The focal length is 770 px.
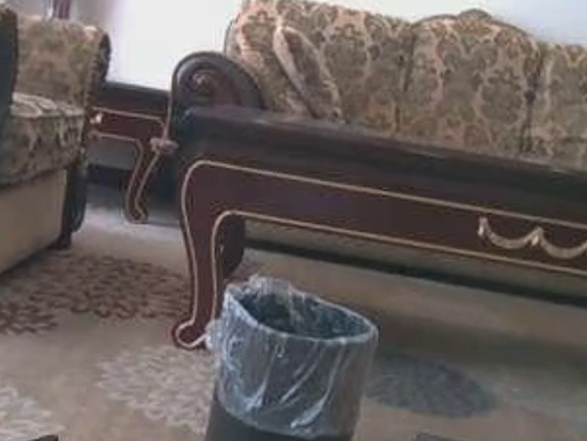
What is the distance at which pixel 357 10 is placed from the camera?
3351 mm

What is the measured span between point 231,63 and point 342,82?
689 millimetres

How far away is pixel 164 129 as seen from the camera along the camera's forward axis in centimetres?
280.0

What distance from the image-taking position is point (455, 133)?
3.181m

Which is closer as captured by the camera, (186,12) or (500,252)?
(500,252)

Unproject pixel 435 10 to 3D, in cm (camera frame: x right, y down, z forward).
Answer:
(62.1, -93.0, 359.7)

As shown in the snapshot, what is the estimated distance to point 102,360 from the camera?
1488 mm

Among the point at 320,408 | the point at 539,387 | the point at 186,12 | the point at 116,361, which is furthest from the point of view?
the point at 186,12

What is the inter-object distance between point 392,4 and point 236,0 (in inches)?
27.61

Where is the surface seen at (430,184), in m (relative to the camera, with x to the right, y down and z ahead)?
(0.268, -0.070, 1.597)

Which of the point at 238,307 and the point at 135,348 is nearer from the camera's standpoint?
the point at 238,307

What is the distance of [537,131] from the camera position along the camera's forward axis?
330.0 centimetres

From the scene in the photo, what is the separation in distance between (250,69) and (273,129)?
1320mm

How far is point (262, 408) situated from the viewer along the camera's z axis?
1.026 meters

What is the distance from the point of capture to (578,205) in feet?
5.262

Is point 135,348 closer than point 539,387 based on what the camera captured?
Yes

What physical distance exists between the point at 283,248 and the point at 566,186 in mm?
1391

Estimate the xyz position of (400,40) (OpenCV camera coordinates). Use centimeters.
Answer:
(43.4, -74.7, 333.5)

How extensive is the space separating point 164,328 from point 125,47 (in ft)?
7.191

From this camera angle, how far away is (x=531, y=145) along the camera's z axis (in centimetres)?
316.9

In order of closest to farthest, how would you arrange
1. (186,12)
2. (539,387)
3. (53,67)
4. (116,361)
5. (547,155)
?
(116,361), (539,387), (53,67), (547,155), (186,12)

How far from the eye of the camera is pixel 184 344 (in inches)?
65.22

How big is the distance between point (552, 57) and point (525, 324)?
4.615ft
